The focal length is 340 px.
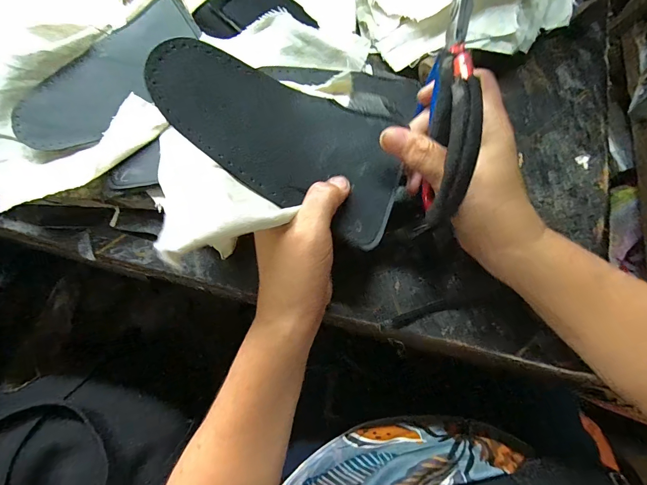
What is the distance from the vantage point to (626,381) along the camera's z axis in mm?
223

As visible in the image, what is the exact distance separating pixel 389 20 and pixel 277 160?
23.1 cm

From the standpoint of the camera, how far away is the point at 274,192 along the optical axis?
0.695 ft

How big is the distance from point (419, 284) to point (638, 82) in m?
1.19

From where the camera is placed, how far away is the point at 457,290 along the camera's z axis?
265mm

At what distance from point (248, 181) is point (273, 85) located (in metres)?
0.07

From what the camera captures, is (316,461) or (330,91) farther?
(316,461)

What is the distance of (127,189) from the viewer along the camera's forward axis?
0.893ft

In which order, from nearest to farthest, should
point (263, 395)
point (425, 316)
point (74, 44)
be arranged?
1. point (263, 395)
2. point (425, 316)
3. point (74, 44)

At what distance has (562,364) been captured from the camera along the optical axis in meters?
0.25

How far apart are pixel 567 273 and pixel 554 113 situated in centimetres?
18.7

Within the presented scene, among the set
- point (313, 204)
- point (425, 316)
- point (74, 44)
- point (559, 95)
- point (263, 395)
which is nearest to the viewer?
point (313, 204)

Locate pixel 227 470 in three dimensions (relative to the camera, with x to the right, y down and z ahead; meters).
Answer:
(-0.066, 0.158, 0.237)

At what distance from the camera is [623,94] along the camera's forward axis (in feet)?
3.41

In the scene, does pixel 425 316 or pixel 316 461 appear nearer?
pixel 425 316

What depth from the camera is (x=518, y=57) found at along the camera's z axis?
1.076ft

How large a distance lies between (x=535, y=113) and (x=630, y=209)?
0.90m

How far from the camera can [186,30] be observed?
0.29 metres

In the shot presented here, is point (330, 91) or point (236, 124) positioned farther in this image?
point (330, 91)

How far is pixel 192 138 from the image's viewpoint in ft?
0.61

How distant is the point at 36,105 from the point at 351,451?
0.41m

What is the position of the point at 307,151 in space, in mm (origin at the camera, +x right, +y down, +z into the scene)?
(-10, -61, 229)

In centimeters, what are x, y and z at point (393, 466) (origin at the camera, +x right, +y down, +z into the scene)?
(5.9, 18.7, 28.6)
